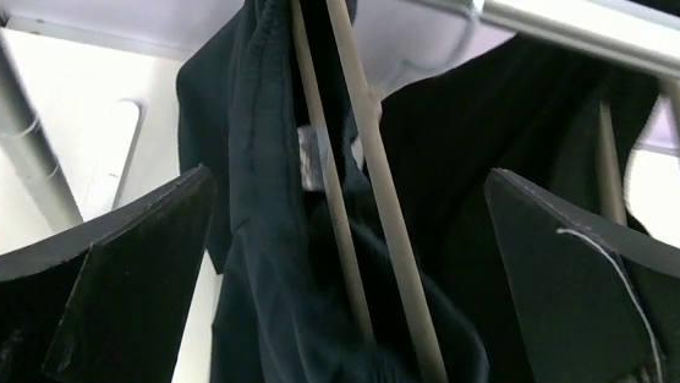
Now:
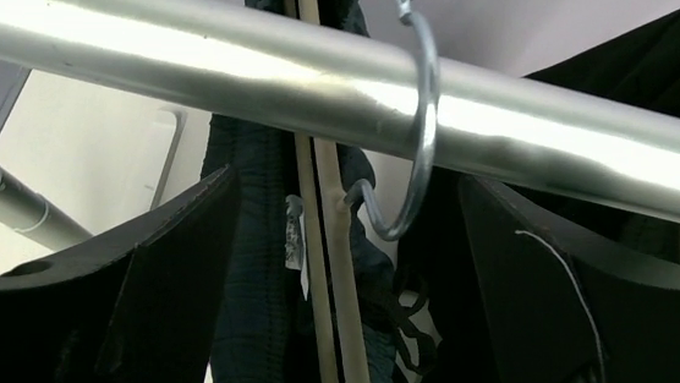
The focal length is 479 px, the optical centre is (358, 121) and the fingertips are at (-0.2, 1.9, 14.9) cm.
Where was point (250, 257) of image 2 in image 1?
[270, 177]
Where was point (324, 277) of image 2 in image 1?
[339, 186]
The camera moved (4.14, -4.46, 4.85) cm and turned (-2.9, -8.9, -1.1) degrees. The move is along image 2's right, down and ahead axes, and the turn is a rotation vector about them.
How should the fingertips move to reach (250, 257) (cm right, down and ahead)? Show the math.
In image 1: (270, 177)
Lens distortion: small
Corrected for the turn = (270, 177) rotated by (2.9, 8.9, 1.1) degrees = (345, 151)
Shift in y = 151 − 257 = -106 px
Pixels from centre = 151 − 121 = 30 px
Depth = (focal length × move down − pixels from centre × move ahead) ÷ shift = (479 × (-4.46) − 30 × 4.85) ÷ (-106) = (-2136.34 − 145.5) ÷ (-106) = -2281.84 ÷ (-106) = 21.5 cm
Right of the camera = (x − centre x) × depth ÷ focal length = (250 − 358) × 21.5 ÷ 479 = -4.8 cm
Down from the camera = (y − centre y) × depth ÷ focal length = (257 − 121) × 21.5 ÷ 479 = 6.1 cm
Offset = (right, down, depth) − fingertips = (-4.8, 6.1, 21.5) − (-0.2, 1.9, 14.9) = (-4.6, 4.2, 6.6) cm
If I closed now, would that point be between the fingertips? no
